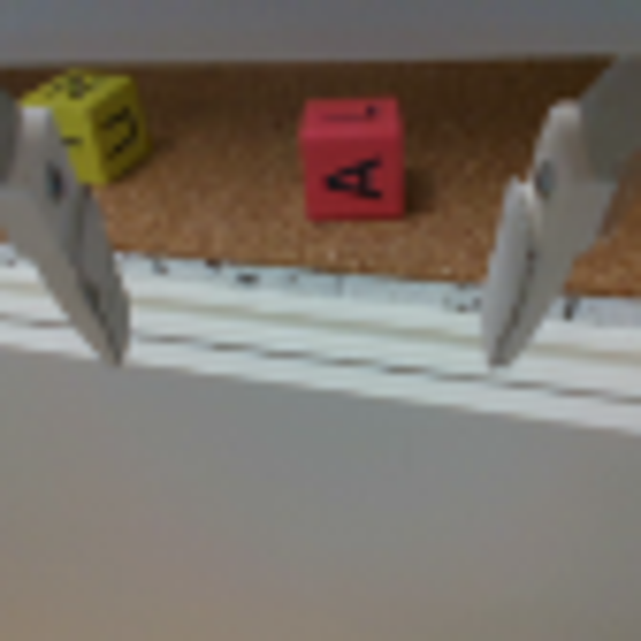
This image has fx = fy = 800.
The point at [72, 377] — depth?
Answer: 275 mm
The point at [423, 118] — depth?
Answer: 389 mm
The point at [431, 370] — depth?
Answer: 255 mm
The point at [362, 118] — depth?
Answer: 301 mm
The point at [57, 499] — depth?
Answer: 308 mm
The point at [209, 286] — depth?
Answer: 301 mm
